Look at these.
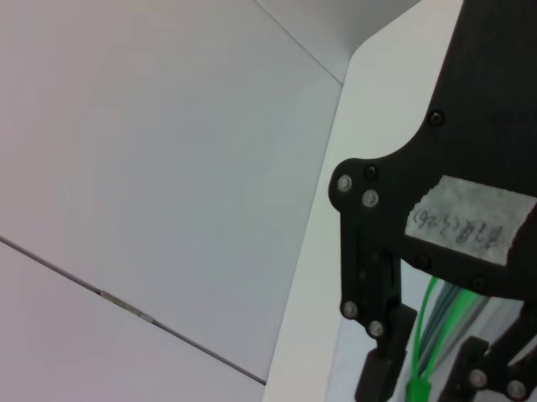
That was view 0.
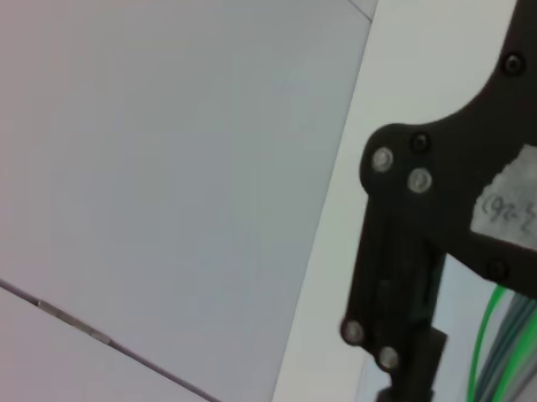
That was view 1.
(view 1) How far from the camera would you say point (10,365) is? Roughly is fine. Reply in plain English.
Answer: About 14 inches.
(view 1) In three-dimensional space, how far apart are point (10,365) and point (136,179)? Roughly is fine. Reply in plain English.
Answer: roughly 6 inches
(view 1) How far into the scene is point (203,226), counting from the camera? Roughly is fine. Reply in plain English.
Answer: It's roughly 19 inches from the lens.
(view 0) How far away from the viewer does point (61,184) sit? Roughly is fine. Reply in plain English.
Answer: Maybe 16 inches.
